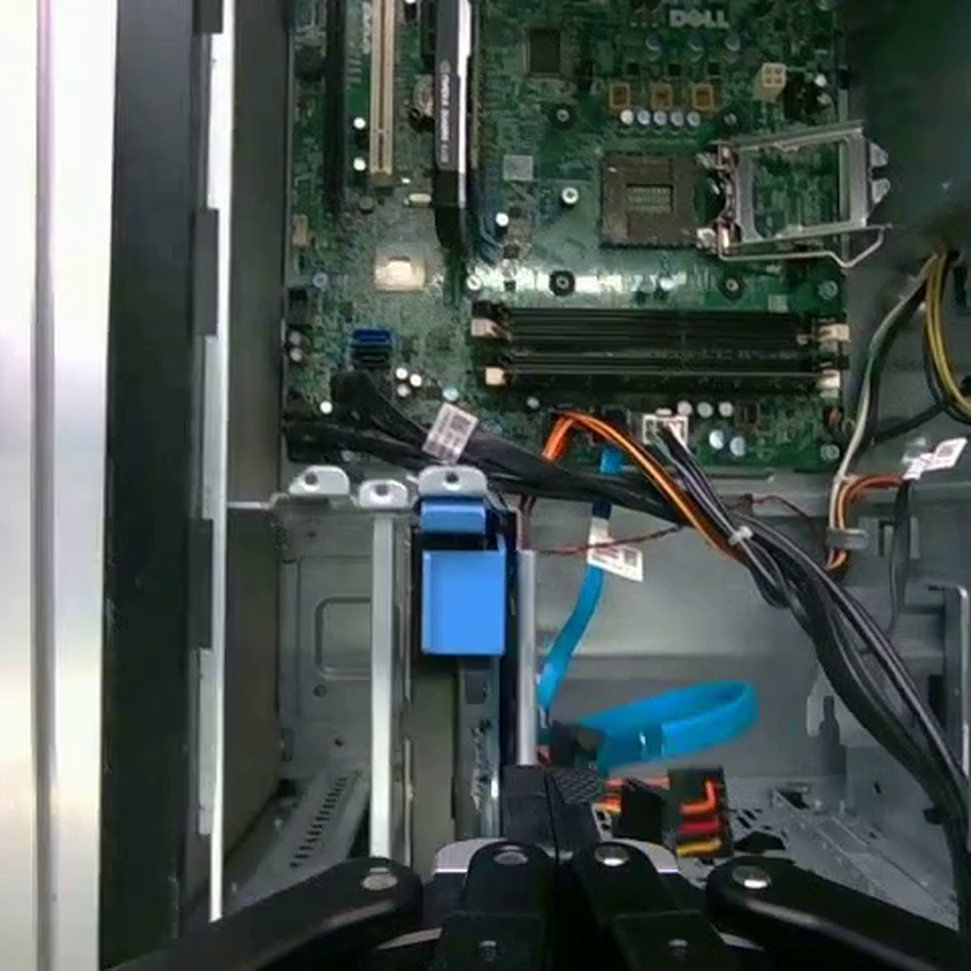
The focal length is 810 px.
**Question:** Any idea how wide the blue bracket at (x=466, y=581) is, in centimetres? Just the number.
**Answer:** 2.2

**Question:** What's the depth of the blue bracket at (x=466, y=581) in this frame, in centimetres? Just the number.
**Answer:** 20.6

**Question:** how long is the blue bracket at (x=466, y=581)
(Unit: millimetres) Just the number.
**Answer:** 40

